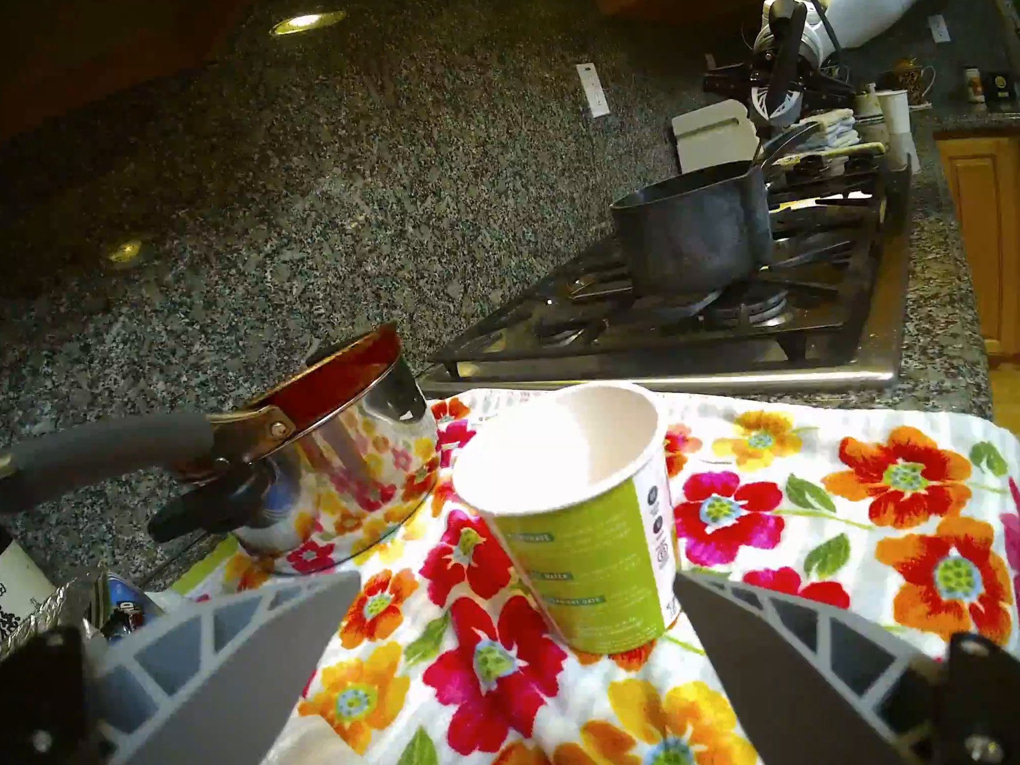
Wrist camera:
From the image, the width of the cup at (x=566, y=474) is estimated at 6.6 centimeters.
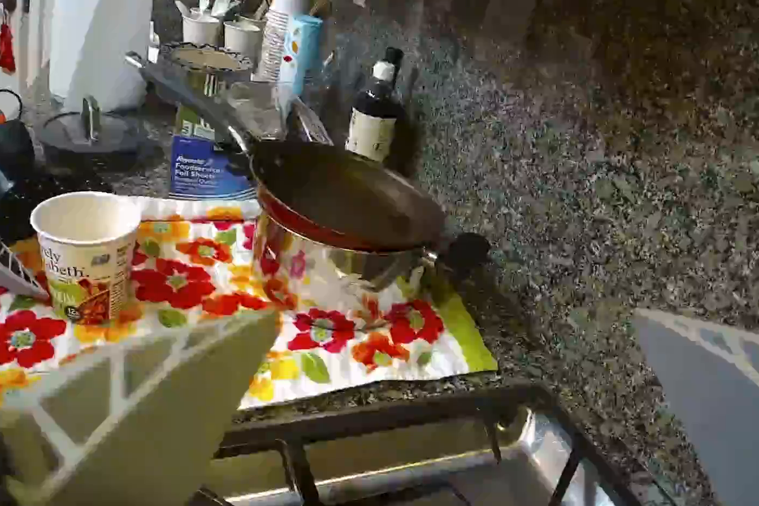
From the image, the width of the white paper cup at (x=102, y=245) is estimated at 7.4 centimeters.
